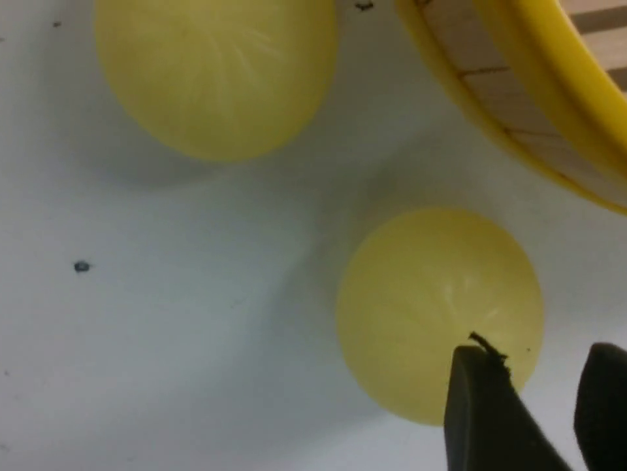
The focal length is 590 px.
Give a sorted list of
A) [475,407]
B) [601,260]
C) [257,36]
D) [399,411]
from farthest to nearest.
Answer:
[601,260] > [399,411] > [257,36] > [475,407]

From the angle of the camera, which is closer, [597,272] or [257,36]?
[257,36]

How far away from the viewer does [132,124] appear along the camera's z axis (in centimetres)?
15.5

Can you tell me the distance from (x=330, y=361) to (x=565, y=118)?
3.78 inches

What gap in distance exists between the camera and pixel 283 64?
0.128 metres

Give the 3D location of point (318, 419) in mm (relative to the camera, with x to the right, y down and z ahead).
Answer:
(1, 55, 175)

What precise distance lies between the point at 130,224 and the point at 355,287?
0.208 feet

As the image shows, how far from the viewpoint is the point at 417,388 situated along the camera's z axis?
14.4cm

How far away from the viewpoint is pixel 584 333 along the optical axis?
17.5 centimetres

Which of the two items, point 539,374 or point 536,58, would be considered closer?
point 536,58

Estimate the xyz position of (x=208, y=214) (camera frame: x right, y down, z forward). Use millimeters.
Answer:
(-29, -6, 161)

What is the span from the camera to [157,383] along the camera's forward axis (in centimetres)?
17.0

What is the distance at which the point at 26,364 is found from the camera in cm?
16.7

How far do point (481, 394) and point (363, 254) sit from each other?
6.7cm

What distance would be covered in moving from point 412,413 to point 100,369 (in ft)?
0.290

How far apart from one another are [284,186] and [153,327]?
2.15 inches

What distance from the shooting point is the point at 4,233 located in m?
0.159

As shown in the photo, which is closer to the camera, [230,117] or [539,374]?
[230,117]

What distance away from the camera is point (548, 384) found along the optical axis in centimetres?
17.8

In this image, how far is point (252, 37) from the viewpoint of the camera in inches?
4.84

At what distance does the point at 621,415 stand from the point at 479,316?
46mm

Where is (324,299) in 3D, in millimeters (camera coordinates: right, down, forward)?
(3, 18, 168)

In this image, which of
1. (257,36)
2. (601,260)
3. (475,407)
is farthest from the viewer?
(601,260)
